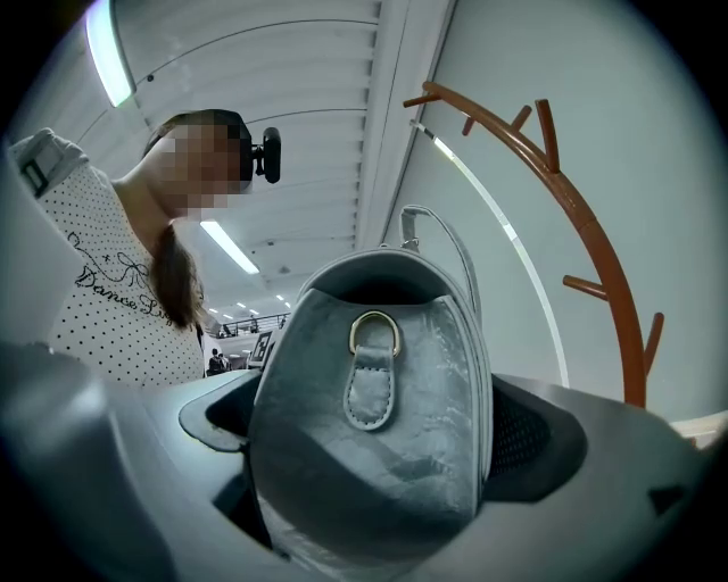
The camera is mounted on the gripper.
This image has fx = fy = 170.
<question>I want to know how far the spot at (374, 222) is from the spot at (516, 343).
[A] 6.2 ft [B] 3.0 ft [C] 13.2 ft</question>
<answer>[A] 6.2 ft</answer>
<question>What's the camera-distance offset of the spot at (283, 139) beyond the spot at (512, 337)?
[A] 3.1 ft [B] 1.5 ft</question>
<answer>[B] 1.5 ft</answer>
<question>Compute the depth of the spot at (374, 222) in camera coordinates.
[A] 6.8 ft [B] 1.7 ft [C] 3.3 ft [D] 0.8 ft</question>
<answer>[A] 6.8 ft</answer>
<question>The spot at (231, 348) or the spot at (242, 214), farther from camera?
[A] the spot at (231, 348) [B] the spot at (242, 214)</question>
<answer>[A] the spot at (231, 348)</answer>
